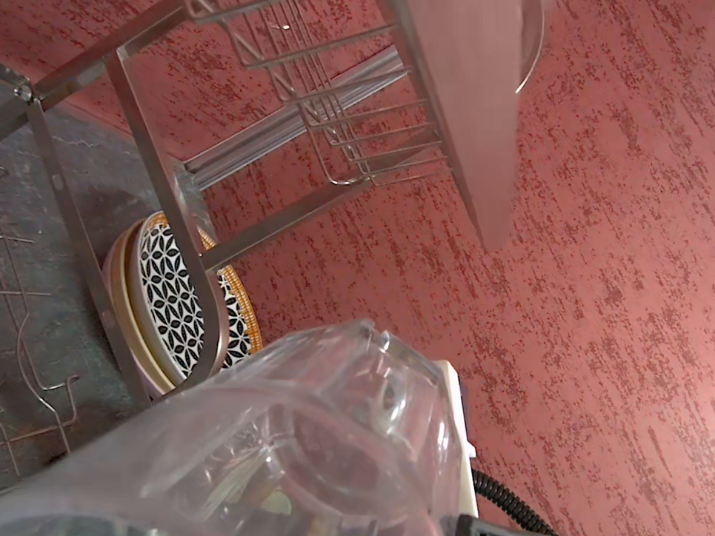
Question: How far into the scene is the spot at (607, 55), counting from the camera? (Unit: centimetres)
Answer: Depth: 67.3 centimetres.

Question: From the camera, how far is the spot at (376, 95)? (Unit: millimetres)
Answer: It's roughly 769 millimetres from the lens.

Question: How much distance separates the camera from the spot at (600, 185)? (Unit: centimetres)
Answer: That's 66.1 centimetres.

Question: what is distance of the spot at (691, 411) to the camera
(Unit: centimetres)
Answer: Depth: 60.2 centimetres.

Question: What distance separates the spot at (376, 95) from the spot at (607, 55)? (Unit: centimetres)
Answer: Close to 33.6 centimetres.

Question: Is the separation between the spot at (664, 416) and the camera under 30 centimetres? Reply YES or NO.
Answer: NO

